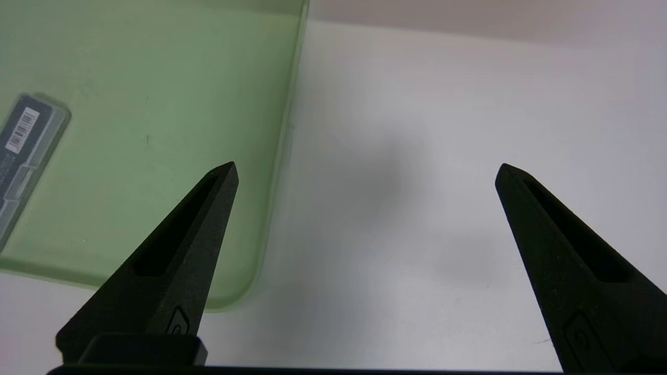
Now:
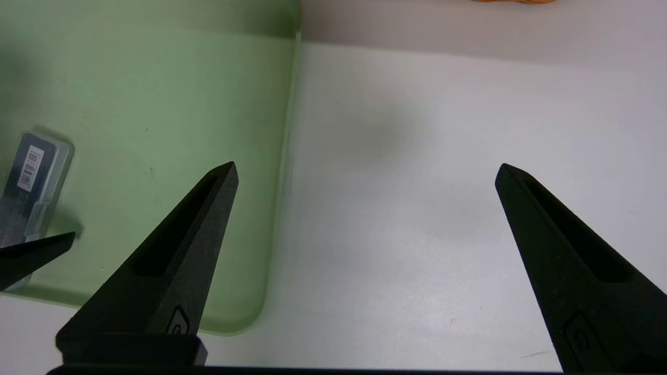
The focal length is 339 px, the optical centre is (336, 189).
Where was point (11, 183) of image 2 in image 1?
[1, 144]
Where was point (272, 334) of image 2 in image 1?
[262, 315]
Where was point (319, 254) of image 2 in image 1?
[317, 227]
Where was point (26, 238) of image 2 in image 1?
[4, 203]
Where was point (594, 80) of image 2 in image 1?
[592, 60]
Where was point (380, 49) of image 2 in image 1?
[384, 27]
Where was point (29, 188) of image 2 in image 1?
[17, 150]
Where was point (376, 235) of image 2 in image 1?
[378, 208]
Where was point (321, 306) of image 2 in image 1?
[317, 284]
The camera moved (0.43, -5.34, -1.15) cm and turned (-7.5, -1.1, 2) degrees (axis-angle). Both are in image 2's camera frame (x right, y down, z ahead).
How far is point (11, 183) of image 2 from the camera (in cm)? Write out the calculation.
Same point in image 1: (1, 144)
Lens distortion: small
Corrected for the turn = (1, 144) rotated by (7.5, 1.1, -2) degrees = (4, 111)
Disparity in y = 111 - 183 = -72 px
Pixels from centre = 111 - 189 = -78 px
Depth = (focal length · move down - pixels from centre · move ahead) / disparity = (339 · (-5.34) - (-78) · (-1.15)) / (-72) = (-1810.26 - 89.7) / (-72) = -1899.96 / (-72) = 26.4 cm
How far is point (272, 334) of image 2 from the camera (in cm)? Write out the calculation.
Same point in image 1: (262, 315)
Lens distortion: small
Corrected for the turn = (262, 315) rotated by (7.5, 1.1, -2) degrees = (275, 268)
Disparity in y = 268 - 334 = -66 px
Pixels from centre = 268 - 189 = 79 px
Depth = (focal length · move down - pixels from centre · move ahead) / disparity = (339 · (-5.34) - 79 · (-1.15)) / (-66) = (-1810.26 - (-90.85)) / (-66) = -1719.41 / (-66) = 26.1 cm
